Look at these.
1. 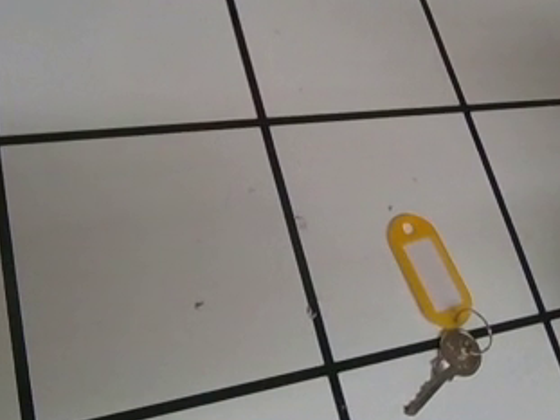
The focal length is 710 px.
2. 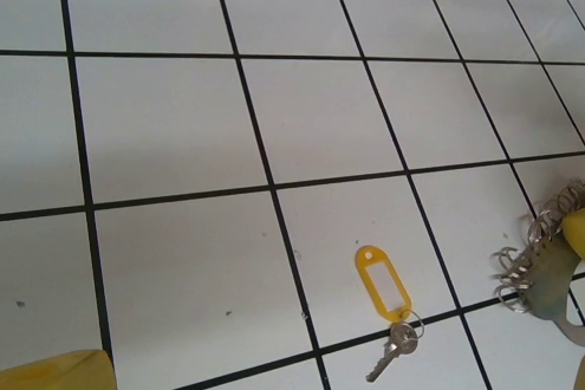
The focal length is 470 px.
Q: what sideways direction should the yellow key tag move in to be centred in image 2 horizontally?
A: Left.
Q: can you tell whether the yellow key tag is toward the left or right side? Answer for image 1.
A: Right.
